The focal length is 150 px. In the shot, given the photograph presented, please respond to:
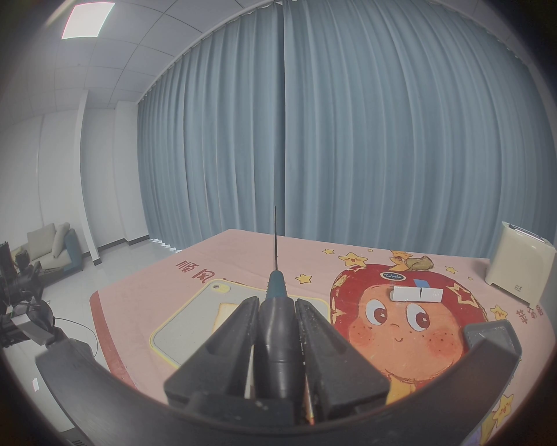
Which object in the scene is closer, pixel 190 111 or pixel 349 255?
pixel 349 255

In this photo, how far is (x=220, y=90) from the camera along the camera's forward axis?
100.3cm

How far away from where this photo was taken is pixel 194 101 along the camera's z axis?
1.166m

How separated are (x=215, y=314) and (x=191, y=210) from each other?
1.632 metres

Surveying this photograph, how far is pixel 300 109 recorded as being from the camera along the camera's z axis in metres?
0.834

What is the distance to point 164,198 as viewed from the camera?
1781mm

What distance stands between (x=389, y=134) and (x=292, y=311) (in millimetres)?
1021

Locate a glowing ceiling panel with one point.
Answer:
(87, 18)

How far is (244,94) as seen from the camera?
0.947m

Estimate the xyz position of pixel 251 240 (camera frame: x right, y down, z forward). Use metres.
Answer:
(-0.100, 0.062, 0.539)

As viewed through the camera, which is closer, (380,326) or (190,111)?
(380,326)

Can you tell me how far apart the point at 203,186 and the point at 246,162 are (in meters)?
0.592

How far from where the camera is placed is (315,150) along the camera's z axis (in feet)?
2.873

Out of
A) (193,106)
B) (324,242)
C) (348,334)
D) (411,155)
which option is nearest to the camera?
(348,334)

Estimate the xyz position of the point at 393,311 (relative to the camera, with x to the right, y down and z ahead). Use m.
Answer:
(0.205, 0.158, 0.204)

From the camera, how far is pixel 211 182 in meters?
1.346

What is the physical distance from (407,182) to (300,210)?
69.9 cm

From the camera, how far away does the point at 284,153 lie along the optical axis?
0.974 meters

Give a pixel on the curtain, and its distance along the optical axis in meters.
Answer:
(348,116), 0.725 meters
